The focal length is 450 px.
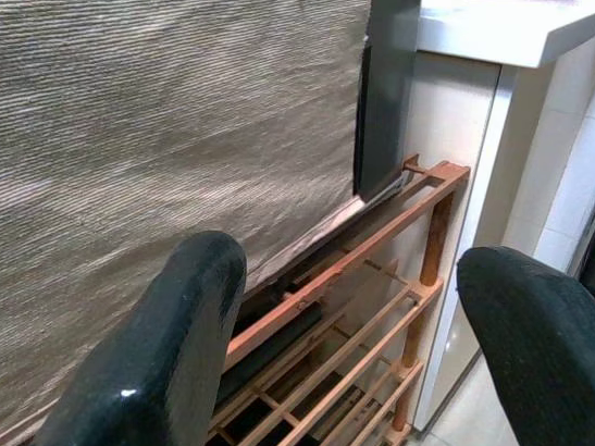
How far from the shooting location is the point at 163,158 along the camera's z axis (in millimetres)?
216

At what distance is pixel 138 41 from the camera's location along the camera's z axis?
187mm

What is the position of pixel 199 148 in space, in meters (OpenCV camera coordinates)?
(-0.051, -0.038, 0.230)

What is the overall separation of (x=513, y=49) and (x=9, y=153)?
1.428ft

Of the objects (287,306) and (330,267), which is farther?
(330,267)

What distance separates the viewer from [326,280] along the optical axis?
0.360 meters

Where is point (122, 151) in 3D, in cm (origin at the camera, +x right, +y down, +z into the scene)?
(-7.8, -3.1, 19.9)

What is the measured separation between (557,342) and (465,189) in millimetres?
509

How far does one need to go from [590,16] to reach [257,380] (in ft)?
1.870

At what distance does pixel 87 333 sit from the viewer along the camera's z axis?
0.223 metres

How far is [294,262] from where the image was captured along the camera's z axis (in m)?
0.335

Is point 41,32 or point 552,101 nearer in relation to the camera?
point 41,32

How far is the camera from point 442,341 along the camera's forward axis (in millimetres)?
683

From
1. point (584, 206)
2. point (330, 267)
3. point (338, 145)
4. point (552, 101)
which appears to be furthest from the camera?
point (584, 206)

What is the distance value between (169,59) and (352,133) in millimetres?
171

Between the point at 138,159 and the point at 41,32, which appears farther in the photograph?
the point at 138,159

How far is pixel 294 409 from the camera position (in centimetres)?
47.5

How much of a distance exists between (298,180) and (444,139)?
298mm

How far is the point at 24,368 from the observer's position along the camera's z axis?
20.7 centimetres

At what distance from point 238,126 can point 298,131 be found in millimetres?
52

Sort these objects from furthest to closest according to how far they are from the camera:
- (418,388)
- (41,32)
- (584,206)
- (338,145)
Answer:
(584,206) → (418,388) → (338,145) → (41,32)

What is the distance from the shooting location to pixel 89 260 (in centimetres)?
20.8

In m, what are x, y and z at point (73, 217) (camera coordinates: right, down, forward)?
(-0.096, -0.002, 0.194)
